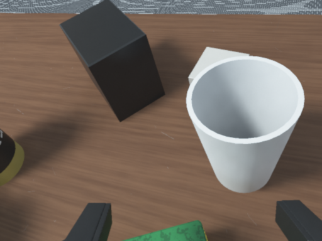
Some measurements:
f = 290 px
what depth is the block at pixel (x=115, y=58) at
Answer in a sentence. Answer: I'd estimate 24.4 cm.
For the cup at pixel (x=245, y=113) and the spot at pixel (x=160, y=102), which is farther from the camera? Tell me briefly. Answer: Farther: the spot at pixel (x=160, y=102)
Can you tell how far the spot at pixel (x=253, y=59) is from the camera? Tell me briefly. Answer: Depth: 18.5 cm.
Is it the case that the spot at pixel (x=151, y=44) is closer to the camera than the spot at pixel (x=166, y=200)? (yes/no) Answer: no
